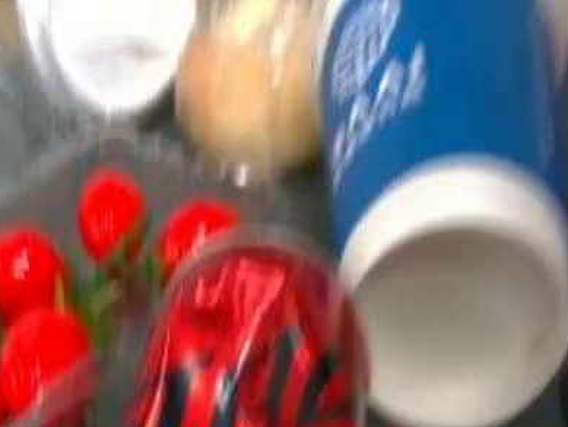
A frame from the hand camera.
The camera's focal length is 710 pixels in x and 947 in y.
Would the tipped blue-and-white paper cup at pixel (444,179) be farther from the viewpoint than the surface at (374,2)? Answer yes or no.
No.

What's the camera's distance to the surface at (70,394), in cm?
18.5 cm.

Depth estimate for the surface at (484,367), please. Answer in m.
0.191 m.

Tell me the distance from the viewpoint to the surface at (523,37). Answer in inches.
8.5 in.

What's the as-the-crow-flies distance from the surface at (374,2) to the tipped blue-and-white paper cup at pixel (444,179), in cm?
7.2 cm.

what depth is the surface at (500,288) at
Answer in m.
0.180 m.

